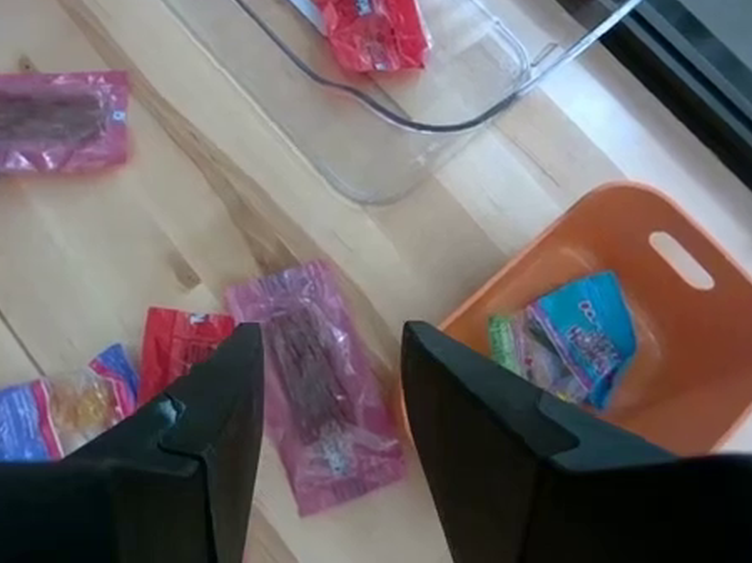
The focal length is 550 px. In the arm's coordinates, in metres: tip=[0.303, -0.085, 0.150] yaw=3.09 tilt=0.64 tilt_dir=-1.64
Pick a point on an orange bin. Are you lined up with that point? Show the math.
Orange bin: pixel (699, 279)
Where the gripper would land, going straight down: (316, 390)
Gap right in the picture ≈ 0.177 m
Gap up in the picture ≈ 0.048 m
Picture right, in the arm's axes = (cos(yaw), sin(yaw)) = (cos(3.09), sin(3.09)) = (-0.999, 0.052)
Picture up, in the arm's axes = (-sin(yaw), cos(yaw)) = (-0.052, -0.999)
Move = gap right × picture right + gap up × picture up = 0.177 × (-0.999, 0.052) + 0.048 × (-0.052, -0.999) = (-0.179, -0.039) m
Target = tip + move = (0.303, -0.085) + (-0.179, -0.039) = (0.124, -0.124) m
Length of the move = √((-0.179)² + (-0.039)²) = 0.183 m
Lined up (within 0.02 m)? 0.183 ≥ 0.02, so no
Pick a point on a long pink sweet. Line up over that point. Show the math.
Long pink sweet: pixel (315, 381)
Where the gripper would land, going straight down: (316, 390)
Gap right in the picture ≈ 0.000 m
Gap up in the picture ≈ 0.004 m
Picture right, in the arm's axes = (cos(yaw), sin(yaw)) = (cos(3.09), sin(3.09)) = (-0.999, 0.052)
Picture up, in the arm's axes = (-sin(yaw), cos(yaw)) = (-0.052, -0.999)
Move = gap right × picture right + gap up × picture up = 0.000 × (-0.999, 0.052) + 0.004 × (-0.052, -0.999) = (0.000, -0.004) m
Target = tip + move = (0.303, -0.085) + (0.000, -0.004) = (0.303, -0.089) m
Length of the move = √(0.000² + (-0.004)²) = 0.004 m
Lined up already (within 0.02 m)? 0.004 < 0.02, so yes
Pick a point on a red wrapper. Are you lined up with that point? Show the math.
Red wrapper: pixel (172, 349)
Where the gripper would land, going straight down: (316, 390)
Gap right in the picture ≈ -0.067 m
Gap up in the picture ≈ 0.019 m
Picture right, in the arm's axes = (cos(yaw), sin(yaw)) = (cos(3.09), sin(3.09)) = (-0.999, 0.052)
Picture up, in the arm's axes = (-sin(yaw), cos(yaw)) = (-0.052, -0.999)
Move = gap right × picture right + gap up × picture up = -0.067 × (-0.999, 0.052) + 0.019 × (-0.052, -0.999) = (0.066, -0.022) m
Target = tip + move = (0.303, -0.085) + (0.066, -0.022) = (0.369, -0.107) m
Length of the move = √(0.066² + (-0.022)²) = 0.070 m
Lined up (within 0.02 m)? 0.070 ≥ 0.02, so no
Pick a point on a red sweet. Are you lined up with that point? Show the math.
Red sweet: pixel (368, 10)
Where the gripper would land, going straight down: (316, 390)
Gap right in the picture ≈ 0.031 m
Gap up in the picture ≈ 0.206 m
Picture right, in the arm's axes = (cos(yaw), sin(yaw)) = (cos(3.09), sin(3.09)) = (-0.999, 0.052)
Picture up, in the arm's axes = (-sin(yaw), cos(yaw)) = (-0.052, -0.999)
Move = gap right × picture right + gap up × picture up = 0.031 × (-0.999, 0.052) + 0.206 × (-0.052, -0.999) = (-0.042, -0.204) m
Target = tip + move = (0.303, -0.085) + (-0.042, -0.204) = (0.261, -0.289) m
Length of the move = √((-0.042)² + (-0.204)²) = 0.208 m
Lined up (within 0.02 m)? 0.208 ≥ 0.02, so no
